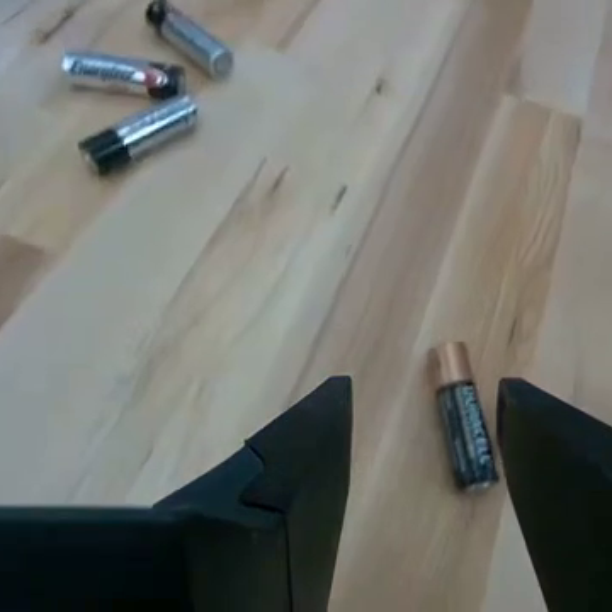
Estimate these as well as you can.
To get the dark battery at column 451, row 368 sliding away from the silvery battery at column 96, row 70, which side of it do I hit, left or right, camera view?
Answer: left
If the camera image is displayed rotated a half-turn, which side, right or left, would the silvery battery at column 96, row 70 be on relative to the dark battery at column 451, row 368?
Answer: right
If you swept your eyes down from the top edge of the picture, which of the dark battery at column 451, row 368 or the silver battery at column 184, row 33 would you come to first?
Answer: the silver battery
